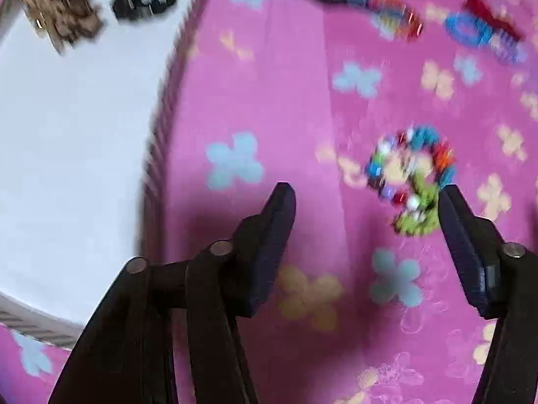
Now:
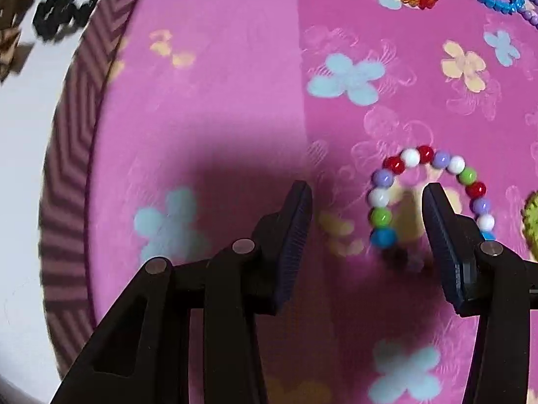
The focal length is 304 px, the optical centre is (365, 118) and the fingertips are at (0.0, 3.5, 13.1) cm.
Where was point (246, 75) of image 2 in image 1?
[290, 69]
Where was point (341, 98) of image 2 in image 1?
[353, 92]
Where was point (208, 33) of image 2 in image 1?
[260, 38]
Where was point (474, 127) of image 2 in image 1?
[443, 122]
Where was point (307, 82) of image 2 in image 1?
[331, 77]
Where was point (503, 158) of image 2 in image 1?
[464, 145]
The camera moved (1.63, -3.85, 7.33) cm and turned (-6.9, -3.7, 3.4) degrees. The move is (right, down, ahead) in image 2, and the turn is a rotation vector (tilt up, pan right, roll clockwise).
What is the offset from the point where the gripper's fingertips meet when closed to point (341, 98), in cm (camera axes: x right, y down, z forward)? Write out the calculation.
Match in image 1: (353, 92)
Lens distortion: small
With the camera's turn undone = (353, 92) rotated by (6.9, 3.7, -3.4) degrees = (370, 55)
Disparity in y = 55 - 98 = -43 px
Pixels from centre = 55 - 118 = -63 px
Depth = (focal length * move down - pixels from centre * move ahead) / disparity = (304 * (-3.85) - (-63) * 7.33) / (-43) = (-1170.4 - (-461.79)) / (-43) = -708.61 / (-43) = 16.5 cm
Right of the camera = (x - centre x) * depth / focal length = (341 - 365) * 16.5 / 304 = -1.3 cm
Down from the camera = (y - centre y) * depth / focal length = (98 - 118) * 16.5 / 304 = -1.1 cm
Offset = (right, down, depth) - fingertips = (-1.3, -1.1, 16.5) - (0.0, 3.5, 13.1) = (-1.3, -4.6, 3.4) cm
Between the fingers? no
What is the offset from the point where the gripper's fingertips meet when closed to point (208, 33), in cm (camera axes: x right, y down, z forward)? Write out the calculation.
Match in image 1: (260, 38)
Lens distortion: too large to triangulate
Depth: about 15.2 cm
Right of the camera: about -8.9 cm
Down from the camera: about -4.8 cm
Offset = (right, down, depth) - fingertips = (-8.9, -4.8, 15.2) - (0.0, 3.5, 13.1) = (-8.9, -8.3, 2.1) cm
Between the fingers? no
